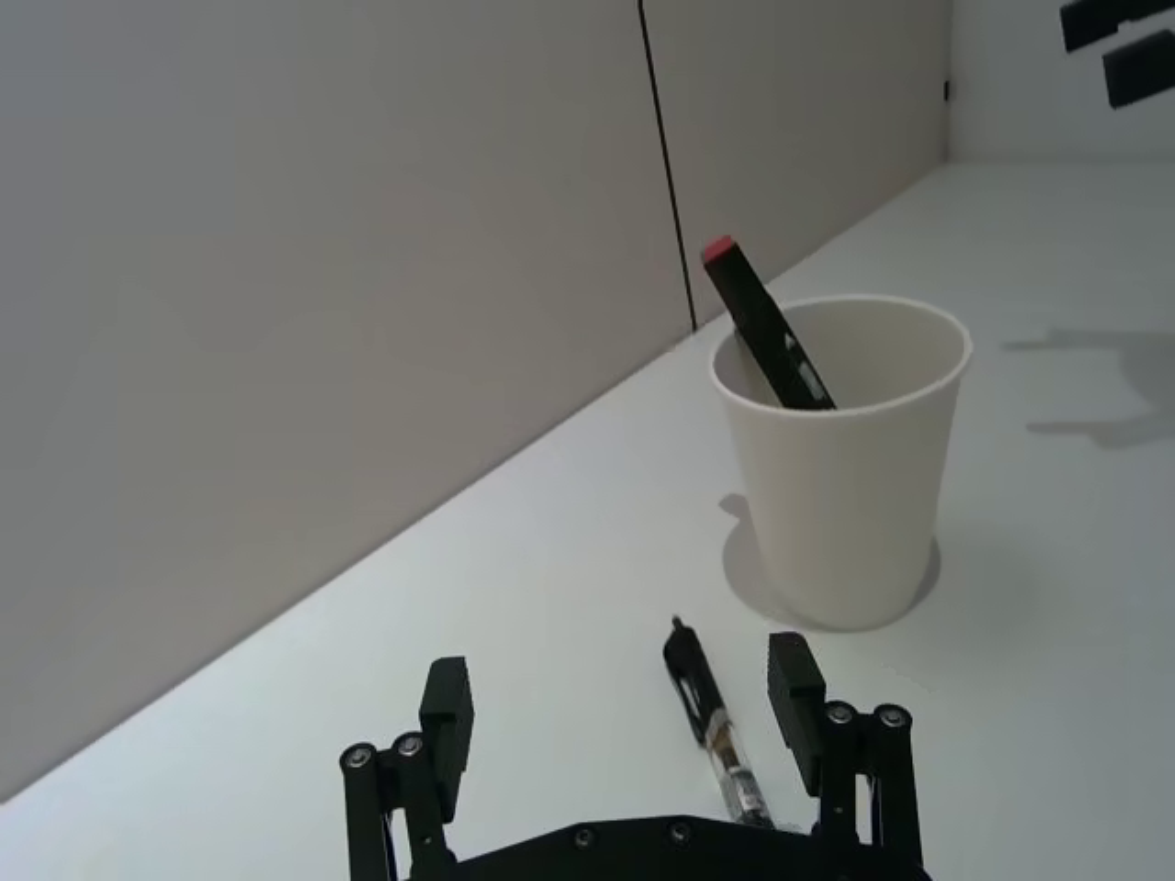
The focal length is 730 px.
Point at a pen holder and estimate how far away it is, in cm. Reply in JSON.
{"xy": [841, 481], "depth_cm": 23.6}
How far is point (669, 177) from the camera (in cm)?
49.4
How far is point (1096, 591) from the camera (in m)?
0.276
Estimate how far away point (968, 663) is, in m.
0.263
